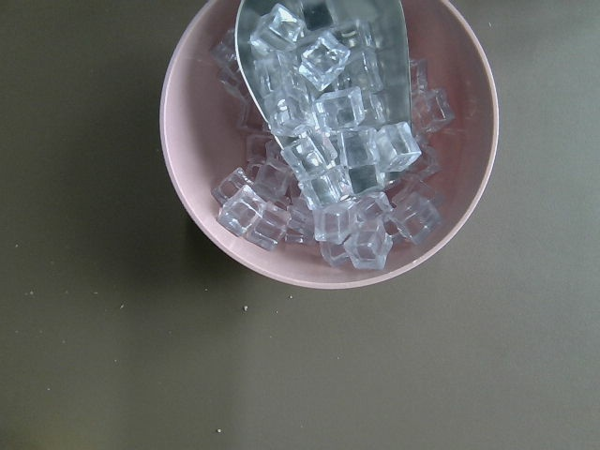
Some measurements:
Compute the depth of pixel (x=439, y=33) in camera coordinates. 0.273 metres
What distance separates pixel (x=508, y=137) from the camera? 0.352 metres
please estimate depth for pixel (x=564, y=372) 0.349 metres
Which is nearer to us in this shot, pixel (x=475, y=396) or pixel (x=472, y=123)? Pixel (x=472, y=123)
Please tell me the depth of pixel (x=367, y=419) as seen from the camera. 0.347 metres
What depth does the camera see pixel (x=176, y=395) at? 0.346 metres
